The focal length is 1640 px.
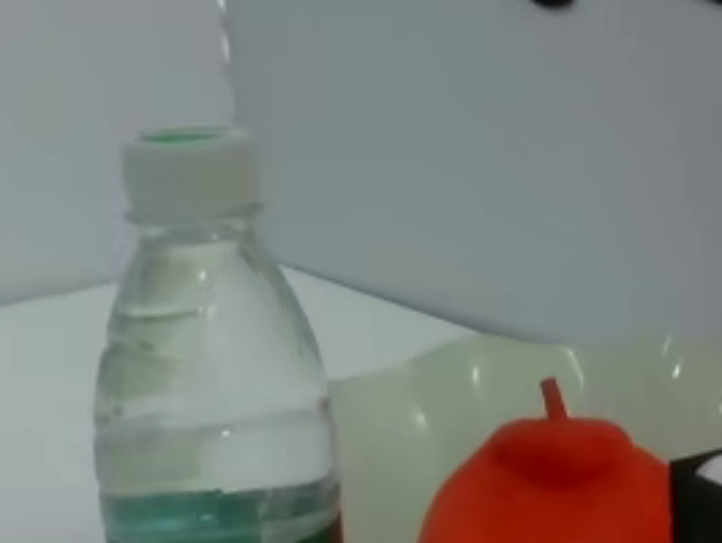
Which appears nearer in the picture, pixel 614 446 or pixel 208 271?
pixel 208 271

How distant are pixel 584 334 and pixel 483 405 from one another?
160 mm

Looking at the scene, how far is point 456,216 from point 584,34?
14.0 centimetres

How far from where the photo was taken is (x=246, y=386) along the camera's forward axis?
1.266 ft

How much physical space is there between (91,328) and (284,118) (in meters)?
0.170

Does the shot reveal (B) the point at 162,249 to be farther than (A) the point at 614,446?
No

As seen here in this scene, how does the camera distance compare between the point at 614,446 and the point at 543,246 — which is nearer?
the point at 614,446

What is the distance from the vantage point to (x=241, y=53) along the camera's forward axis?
0.968 metres

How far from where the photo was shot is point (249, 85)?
3.180 feet

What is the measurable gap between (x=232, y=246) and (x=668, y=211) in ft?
1.108

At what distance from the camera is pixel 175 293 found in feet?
1.270

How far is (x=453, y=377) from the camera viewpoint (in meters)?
0.604

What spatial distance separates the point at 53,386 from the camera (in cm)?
78.3

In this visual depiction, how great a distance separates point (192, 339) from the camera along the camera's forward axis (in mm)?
385

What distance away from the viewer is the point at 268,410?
38.7 centimetres

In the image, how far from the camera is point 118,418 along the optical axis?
0.389m

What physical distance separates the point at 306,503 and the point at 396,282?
48.7 cm

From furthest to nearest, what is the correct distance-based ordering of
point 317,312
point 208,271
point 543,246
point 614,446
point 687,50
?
1. point 317,312
2. point 543,246
3. point 687,50
4. point 614,446
5. point 208,271

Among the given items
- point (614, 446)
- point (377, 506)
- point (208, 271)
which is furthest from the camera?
point (377, 506)

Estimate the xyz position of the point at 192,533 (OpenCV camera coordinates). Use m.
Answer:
(-0.039, 0.061, 0.385)

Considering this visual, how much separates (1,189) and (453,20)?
0.950 ft

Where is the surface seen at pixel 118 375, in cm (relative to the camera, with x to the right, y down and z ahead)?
(-5.8, 2.5, 39.1)

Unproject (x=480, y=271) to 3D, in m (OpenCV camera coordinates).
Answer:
(0.058, 0.000, 0.809)
